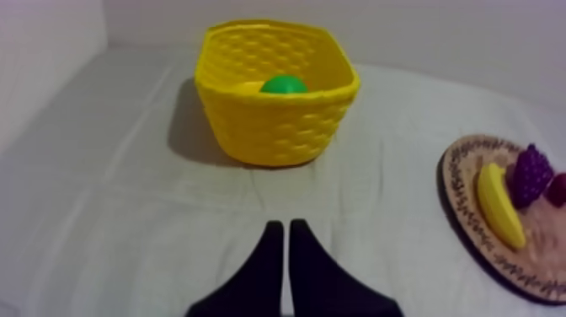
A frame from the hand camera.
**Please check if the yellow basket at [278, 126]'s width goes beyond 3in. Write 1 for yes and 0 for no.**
1

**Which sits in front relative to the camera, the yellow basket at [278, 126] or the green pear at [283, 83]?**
I'd say the yellow basket.

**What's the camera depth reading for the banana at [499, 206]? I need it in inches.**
13.7in from the camera.

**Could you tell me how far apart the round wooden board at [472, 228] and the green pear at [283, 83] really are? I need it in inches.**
About 12.3in.

